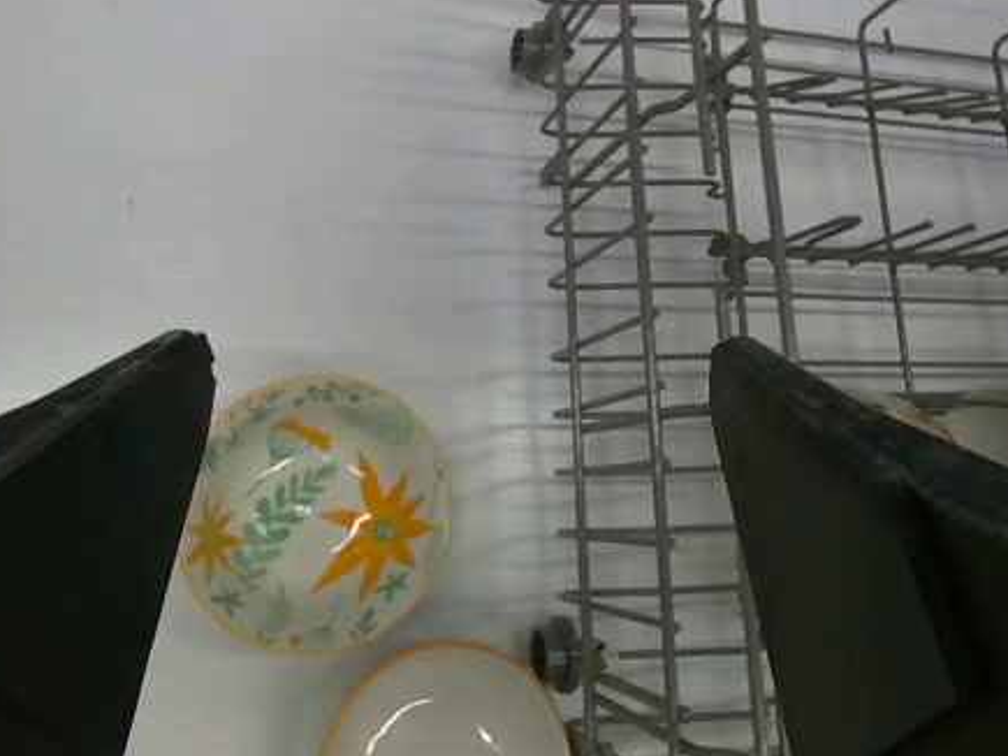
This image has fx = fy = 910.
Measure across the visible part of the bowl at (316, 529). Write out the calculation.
Physical size: about 12.1 cm
Opposite edges: (286, 653), (356, 379)
Size in pixels = sqrt((356 - 286)^2 + (653 - 379)^2) = 283 px
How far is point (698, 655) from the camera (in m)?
0.469
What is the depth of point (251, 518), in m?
0.434
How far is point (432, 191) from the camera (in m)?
0.512
